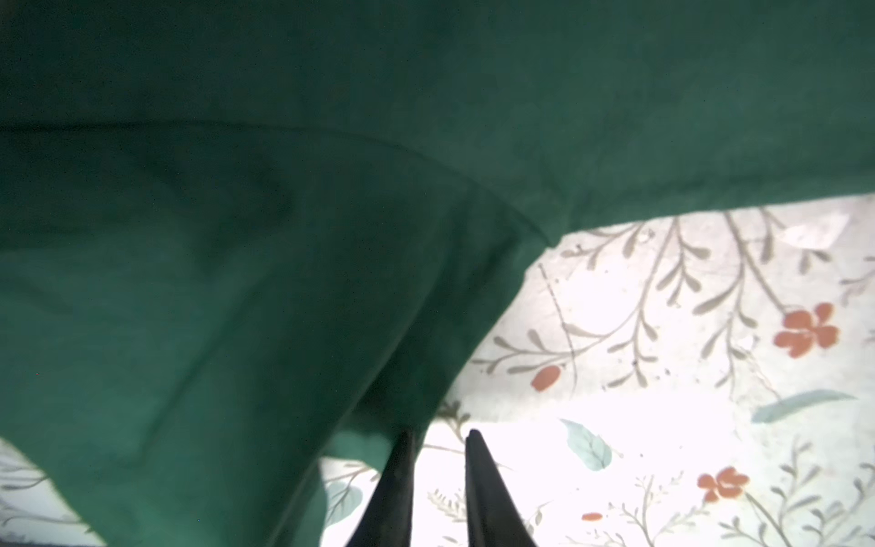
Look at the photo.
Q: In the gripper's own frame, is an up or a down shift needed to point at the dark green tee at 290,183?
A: Shift up.
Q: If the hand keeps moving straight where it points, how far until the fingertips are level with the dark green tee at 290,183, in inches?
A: Around 0.5 in to go.
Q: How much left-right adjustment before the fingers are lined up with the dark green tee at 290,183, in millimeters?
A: Estimate: 34 mm left.
